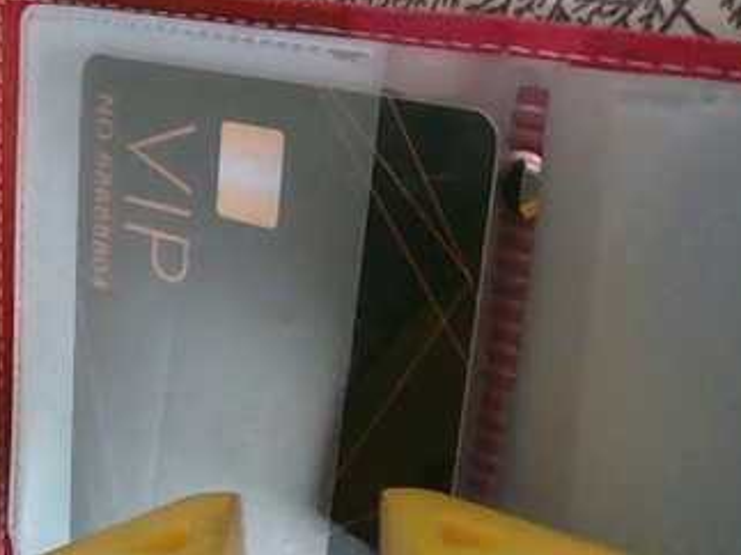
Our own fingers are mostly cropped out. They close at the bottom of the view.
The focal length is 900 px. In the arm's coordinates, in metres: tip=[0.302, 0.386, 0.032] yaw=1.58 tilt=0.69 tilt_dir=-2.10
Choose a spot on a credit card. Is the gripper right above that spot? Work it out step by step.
Credit card: pixel (182, 303)
Going straight down, the gripper lands at: (377, 486)
Gap right in the picture ≈ -0.028 m
Gap up in the picture ≈ 0.018 m
Picture right, in the arm's axes = (cos(yaw), sin(yaw)) = (cos(1.58), sin(1.58)) = (-0.009, 1.000)
Picture up, in the arm's axes = (-sin(yaw), cos(yaw)) = (-1.000, -0.009)
Move = gap right * picture right + gap up * picture up = -0.028 * (-0.009, 1.000) + 0.018 * (-1.000, -0.009) = (-0.018, -0.028) m
Target = tip + move = (0.302, 0.386) + (-0.018, -0.028) = (0.284, 0.358) m
Length of the move = sqrt((-0.018)^2 + (-0.028)^2) = 0.033 m
Lined up (within 0.02 m)? 0.033 >= 0.02, so no
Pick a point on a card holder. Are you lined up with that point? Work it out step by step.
Card holder: pixel (251, 3)
Going straight down, the gripper lands at: (377, 486)
Gap right in the picture ≈ -0.014 m
Gap up in the picture ≈ 0.055 m
Picture right, in the arm's axes = (cos(yaw), sin(yaw)) = (cos(1.58), sin(1.58)) = (-0.009, 1.000)
Picture up, in the arm's axes = (-sin(yaw), cos(yaw)) = (-1.000, -0.009)
Move = gap right * picture right + gap up * picture up = -0.014 * (-0.009, 1.000) + 0.055 * (-1.000, -0.009) = (-0.055, -0.014) m
Target = tip + move = (0.302, 0.386) + (-0.055, -0.014) = (0.247, 0.372) m
Length of the move = sqrt((-0.055)^2 + (-0.014)^2) = 0.057 m
Lined up (within 0.02 m)? 0.057 >= 0.02, so no
